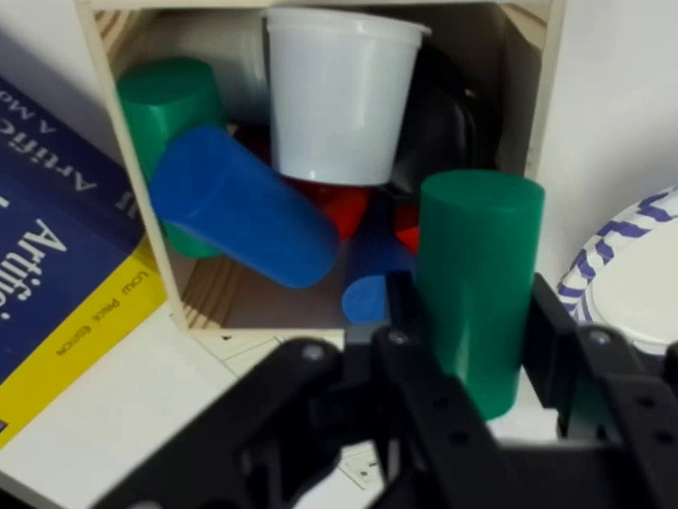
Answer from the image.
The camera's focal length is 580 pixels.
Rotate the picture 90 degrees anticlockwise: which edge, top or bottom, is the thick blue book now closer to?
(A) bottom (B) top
(A)

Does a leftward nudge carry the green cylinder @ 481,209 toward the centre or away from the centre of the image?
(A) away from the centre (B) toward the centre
(B)

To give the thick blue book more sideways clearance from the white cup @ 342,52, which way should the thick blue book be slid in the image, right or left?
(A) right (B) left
(B)

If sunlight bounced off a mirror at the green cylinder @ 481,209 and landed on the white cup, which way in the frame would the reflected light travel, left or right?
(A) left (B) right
(A)

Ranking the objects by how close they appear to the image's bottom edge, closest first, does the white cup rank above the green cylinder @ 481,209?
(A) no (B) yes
(A)

